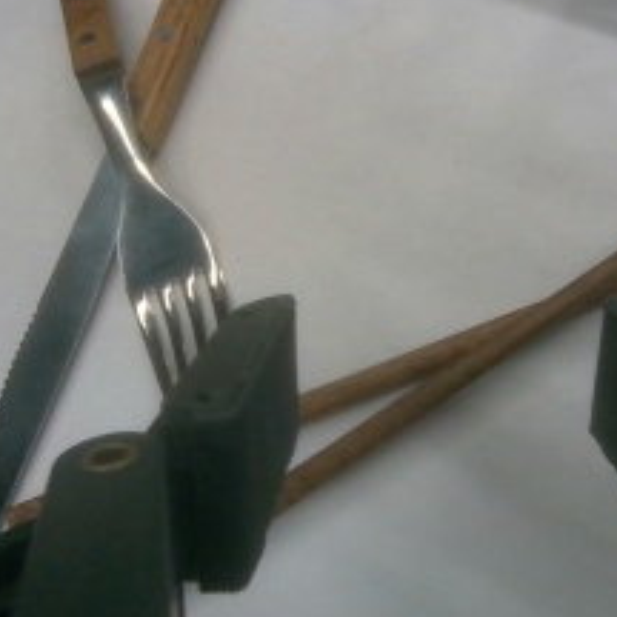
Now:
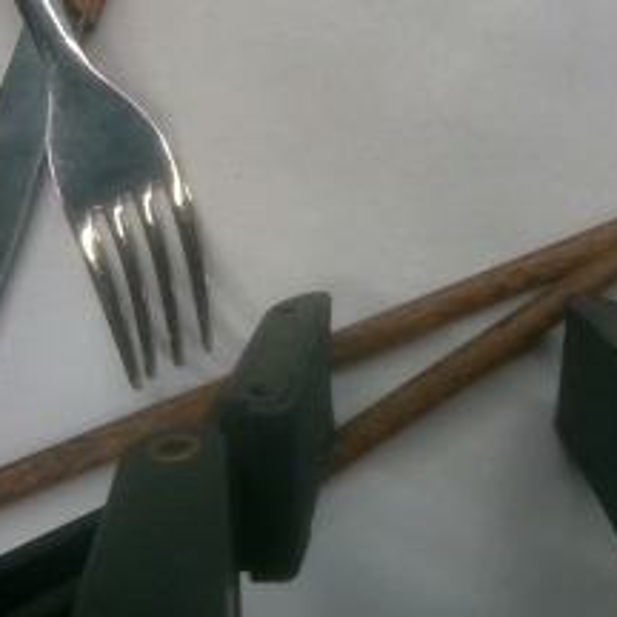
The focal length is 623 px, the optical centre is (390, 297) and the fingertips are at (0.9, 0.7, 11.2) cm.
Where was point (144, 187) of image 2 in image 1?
[188, 273]
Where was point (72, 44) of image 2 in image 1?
[141, 167]
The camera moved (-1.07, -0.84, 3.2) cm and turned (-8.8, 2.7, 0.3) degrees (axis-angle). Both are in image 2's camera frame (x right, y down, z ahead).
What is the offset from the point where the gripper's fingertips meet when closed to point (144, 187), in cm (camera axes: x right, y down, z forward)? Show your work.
Match in image 1: (188, 273)
Lens distortion: small
With the camera's turn undone = (188, 273) rotated by (8.8, -2.7, -0.3) degrees = (151, 176)
Parallax in y = 176 − 187 = -11 px
Pixels from centre = 176 − 297 = -121 px
Depth = (focal length × move down − pixels from centre × move ahead) ÷ parallax = (623 × (-0.84) − (-121) × 3.2) ÷ (-11) = (-523.32 − (-387.2)) ÷ (-11) = -136.12 ÷ (-11) = 12.4 cm
Right of the camera = (x − centre x) × depth ÷ focal length = (144 − 390) × 12.4 ÷ 623 = -4.9 cm
Down from the camera = (y − centre y) × depth ÷ focal length = (187 − 297) × 12.4 ÷ 623 = -2.2 cm
Offset = (right, down, depth) − fingertips = (-4.9, -2.2, 12.4) − (0.9, 0.7, 11.2) = (-5.8, -2.9, 1.2) cm
Between the fingers? no
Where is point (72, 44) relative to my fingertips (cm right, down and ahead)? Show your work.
Match in image 1: (141, 167)
Lens distortion: small
With the camera's turn undone = (141, 167) rotated by (8.8, -2.7, -0.3) degrees = (93, 61)
Parallax in x = 93 − 72 = 21 px
Pixels from centre = 93 − 390 = -297 px
Depth = (focal length × move right − pixels from centre × move ahead) ÷ parallax = (623 × (-1.07) − (-297) × 3.2) ÷ 21 = (-666.61 − (-950.4)) ÷ 21 = 283.79 ÷ 21 = 13.5 cm
Right of the camera = (x − centre x) × depth ÷ focal length = (72 − 390) × 13.5 ÷ 623 = -6.9 cm
Down from the camera = (y − centre y) × depth ÷ focal length = (44 − 297) × 13.5 ÷ 623 = -5.5 cm
Offset = (right, down, depth) − fingertips = (-6.9, -5.5, 13.5) − (0.9, 0.7, 11.2) = (-7.8, -6.2, 2.3) cm
Between the fingers? no
